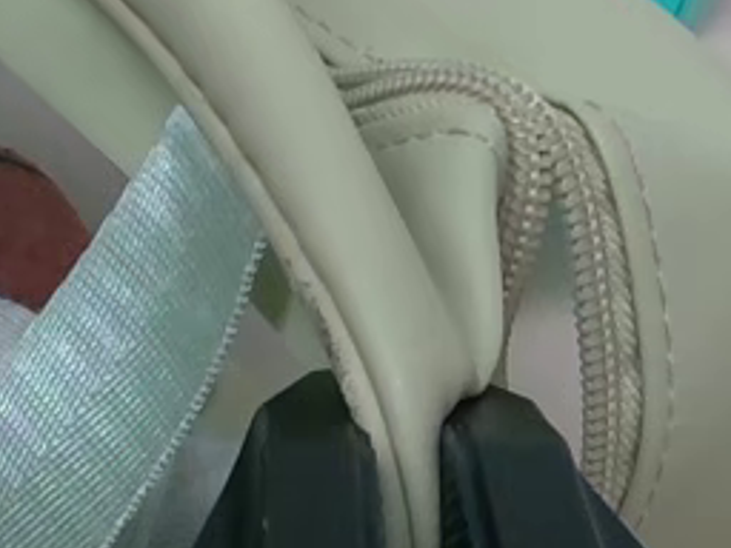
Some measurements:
Input: Range to pixel x=169, y=9?
A. 2.0 in
B. 3.9 in
Output: B. 3.9 in
Input: Is pixel x=578, y=498 further back in the scene than pixel x=107, y=269?
A. Yes
B. No
Output: B. No
Input: How far is pixel x=506, y=221 from me, looking through this camera?
A. 6.5 in
B. 3.9 in
Output: B. 3.9 in
Input: depth from camera for pixel x=144, y=121
A. 4.0 in
B. 2.8 in
C. 5.8 in
Output: A. 4.0 in
